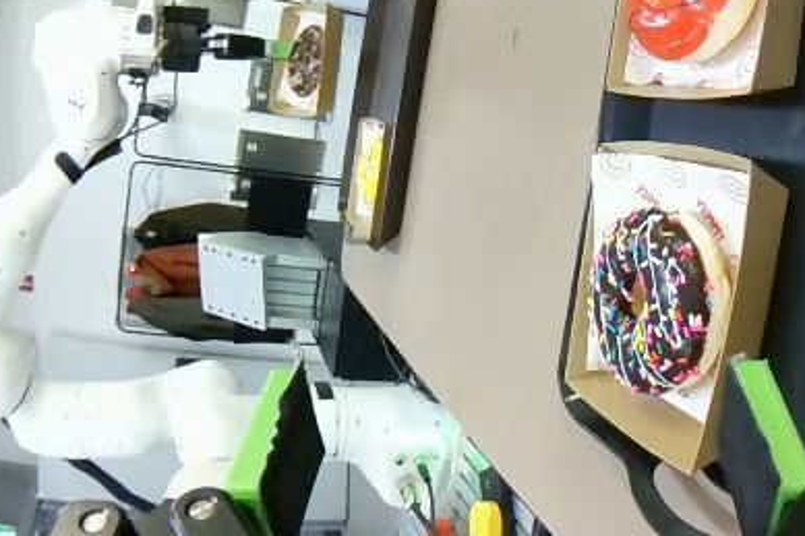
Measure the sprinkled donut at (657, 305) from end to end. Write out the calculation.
Actual size ~ 8.9 cm
Edge pixels: (647, 391), (669, 214)
Apparent size = sqrt((669 - 647)**2 + (391 - 214)**2) = 178 px
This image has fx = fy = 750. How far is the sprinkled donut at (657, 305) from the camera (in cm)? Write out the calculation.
Distance = focal length * actual size / apparent size = 750 * 8.9 / 178 = 37.5 cm
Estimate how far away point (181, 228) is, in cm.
392.3
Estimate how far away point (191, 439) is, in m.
0.912
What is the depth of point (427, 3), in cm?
88.8
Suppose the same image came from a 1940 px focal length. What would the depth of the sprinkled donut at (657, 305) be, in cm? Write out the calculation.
Distance = focal length * actual size / apparent size = 1940 * 8.9 / 178 = 97.0 cm
